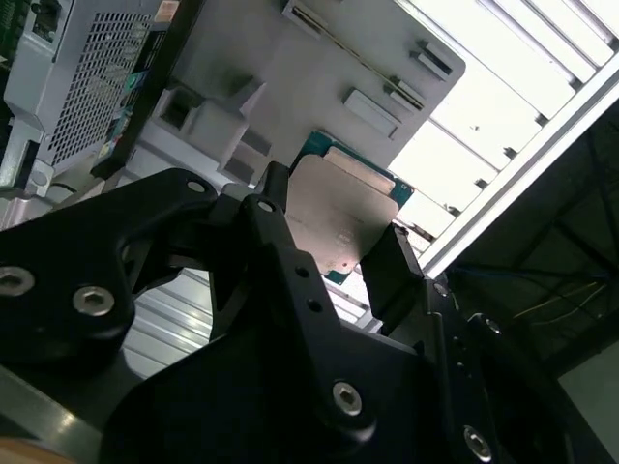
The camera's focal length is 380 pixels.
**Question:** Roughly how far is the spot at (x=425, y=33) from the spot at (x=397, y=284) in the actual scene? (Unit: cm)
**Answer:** 27.8 cm

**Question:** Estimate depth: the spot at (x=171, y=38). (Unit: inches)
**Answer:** 12.6 in

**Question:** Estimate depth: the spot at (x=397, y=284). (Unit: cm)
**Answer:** 12.9 cm

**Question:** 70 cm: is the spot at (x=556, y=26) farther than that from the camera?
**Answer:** no

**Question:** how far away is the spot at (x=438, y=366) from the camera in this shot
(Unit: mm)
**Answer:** 82 mm

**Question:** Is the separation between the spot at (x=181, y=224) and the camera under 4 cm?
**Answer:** no

